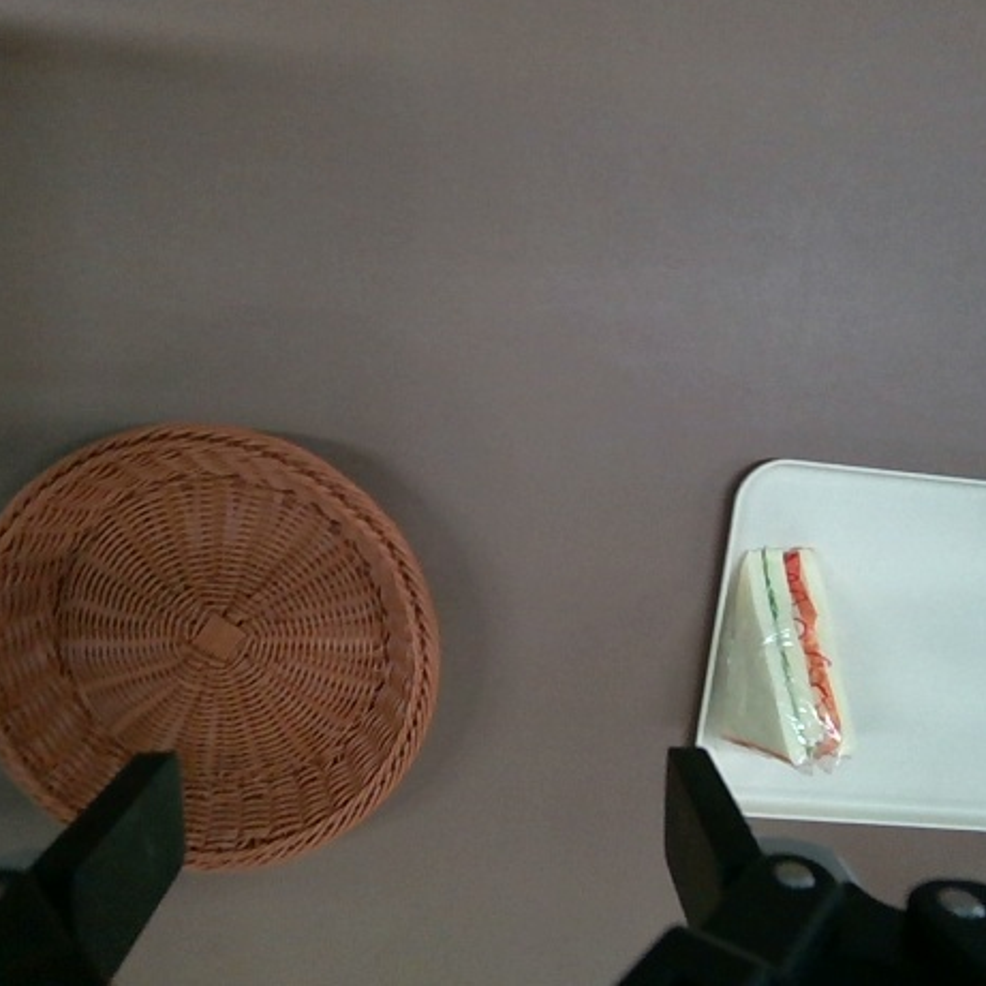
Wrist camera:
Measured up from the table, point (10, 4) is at 0.0 inches.
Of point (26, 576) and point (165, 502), point (26, 576) is higher.
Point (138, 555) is 0.6 inches above the table.
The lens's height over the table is 21.8 inches.
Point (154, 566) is 0.6 inches above the table.
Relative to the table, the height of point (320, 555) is 0.7 inches.
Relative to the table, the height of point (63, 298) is 0.0 inches.
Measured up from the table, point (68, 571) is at 0.7 inches.
